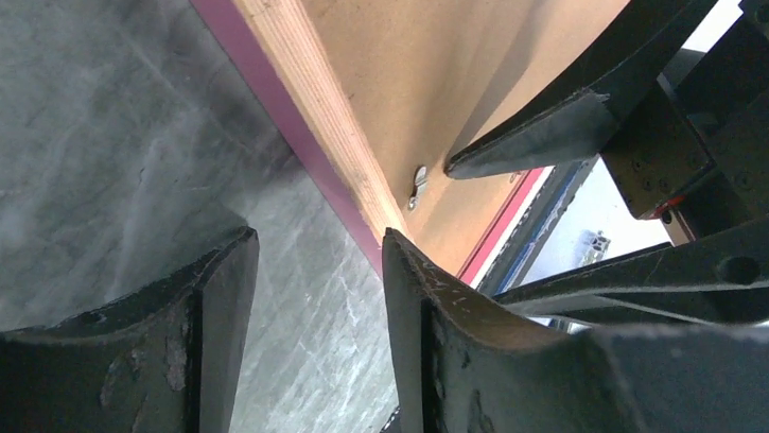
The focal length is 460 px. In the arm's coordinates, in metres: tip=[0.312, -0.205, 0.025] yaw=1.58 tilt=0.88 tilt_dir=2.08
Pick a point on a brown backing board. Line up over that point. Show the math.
Brown backing board: at (420, 21)
Going straight down, the gripper lands at: (281, 213)
Gap right in the picture ≈ 0.056 m
Gap up in the picture ≈ 0.059 m
Picture right, in the arm's axes = (cos(yaw), sin(yaw)) = (cos(1.58), sin(1.58)) = (-0.009, 1.000)
Picture up, in the arm's axes = (-sin(yaw), cos(yaw)) = (-1.000, -0.009)
Move = gap right × picture right + gap up × picture up = 0.056 × (-0.009, 1.000) + 0.059 × (-1.000, -0.009) = (-0.060, 0.055) m
Target = tip + move = (0.312, -0.205) + (-0.060, 0.055) = (0.252, -0.150) m
Distance to move = √((-0.060)² + 0.055²) = 0.081 m
Lined up before the move (within 0.02 m)? 0.081 ≥ 0.02, so no
